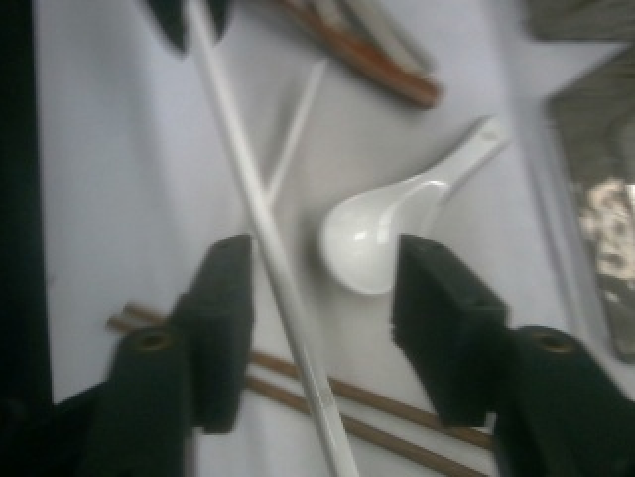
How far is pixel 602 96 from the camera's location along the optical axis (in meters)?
0.221

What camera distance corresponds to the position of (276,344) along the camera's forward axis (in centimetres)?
18.2

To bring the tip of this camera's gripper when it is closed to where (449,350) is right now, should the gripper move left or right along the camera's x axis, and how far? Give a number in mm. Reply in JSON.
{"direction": "right", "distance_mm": 22}

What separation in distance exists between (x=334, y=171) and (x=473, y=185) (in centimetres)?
7.5

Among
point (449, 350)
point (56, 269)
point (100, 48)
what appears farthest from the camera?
point (100, 48)

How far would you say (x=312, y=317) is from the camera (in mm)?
190

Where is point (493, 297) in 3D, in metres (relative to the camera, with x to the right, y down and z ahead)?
(0.030, 0.010, 0.076)

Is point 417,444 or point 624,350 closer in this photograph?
point 417,444

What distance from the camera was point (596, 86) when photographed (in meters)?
0.224

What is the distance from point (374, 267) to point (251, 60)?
115mm

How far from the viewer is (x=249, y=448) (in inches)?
6.73

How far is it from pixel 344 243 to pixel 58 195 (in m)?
0.119

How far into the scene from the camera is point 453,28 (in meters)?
0.248

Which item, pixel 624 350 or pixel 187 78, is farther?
pixel 624 350

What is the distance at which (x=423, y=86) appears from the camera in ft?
0.713

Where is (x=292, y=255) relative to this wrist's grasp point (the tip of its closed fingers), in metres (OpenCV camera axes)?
(-0.012, 0.001, 0.080)

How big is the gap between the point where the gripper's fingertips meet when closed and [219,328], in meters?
0.046

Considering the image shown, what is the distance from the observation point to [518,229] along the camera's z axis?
9.09 inches

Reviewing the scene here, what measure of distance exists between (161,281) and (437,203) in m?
0.129

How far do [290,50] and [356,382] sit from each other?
161mm

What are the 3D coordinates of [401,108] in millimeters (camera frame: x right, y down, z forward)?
(43, -67, 226)

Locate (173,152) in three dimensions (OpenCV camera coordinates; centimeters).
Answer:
(-6.4, -3.8, 18.7)

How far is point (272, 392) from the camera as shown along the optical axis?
0.579ft

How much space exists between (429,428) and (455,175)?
116 mm

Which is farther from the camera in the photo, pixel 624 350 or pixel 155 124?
pixel 624 350

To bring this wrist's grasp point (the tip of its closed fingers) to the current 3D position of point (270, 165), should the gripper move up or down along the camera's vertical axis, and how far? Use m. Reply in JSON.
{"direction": "up", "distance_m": 0.040}

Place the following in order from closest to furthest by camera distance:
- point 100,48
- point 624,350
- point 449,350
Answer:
1. point 449,350
2. point 100,48
3. point 624,350
